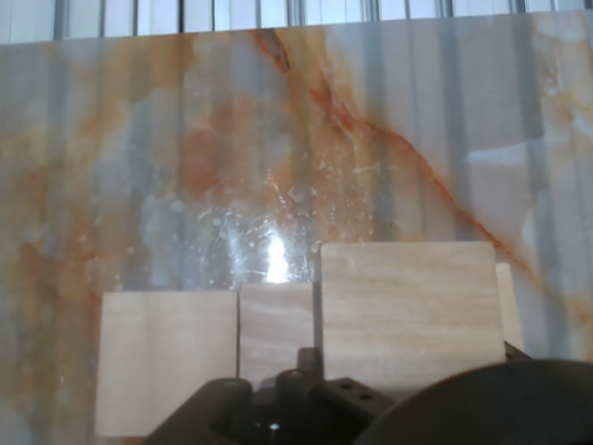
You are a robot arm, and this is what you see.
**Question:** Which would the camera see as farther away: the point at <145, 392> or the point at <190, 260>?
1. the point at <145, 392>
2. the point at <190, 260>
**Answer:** 2

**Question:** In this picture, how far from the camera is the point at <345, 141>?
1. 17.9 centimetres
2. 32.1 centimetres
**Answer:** 2

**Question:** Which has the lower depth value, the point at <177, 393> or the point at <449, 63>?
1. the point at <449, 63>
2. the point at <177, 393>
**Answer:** 2

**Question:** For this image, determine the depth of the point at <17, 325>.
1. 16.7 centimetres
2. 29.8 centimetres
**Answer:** 2

